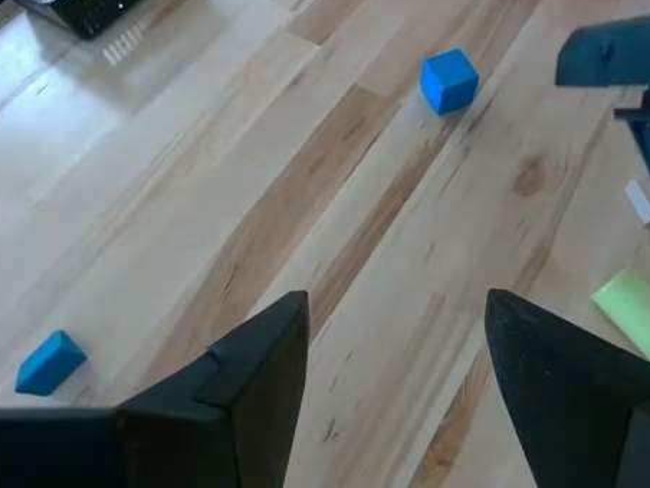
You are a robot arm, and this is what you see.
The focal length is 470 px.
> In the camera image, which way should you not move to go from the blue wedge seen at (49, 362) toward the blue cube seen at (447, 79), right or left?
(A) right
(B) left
B
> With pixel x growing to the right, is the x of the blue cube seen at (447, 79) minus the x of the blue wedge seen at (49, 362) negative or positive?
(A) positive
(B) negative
A
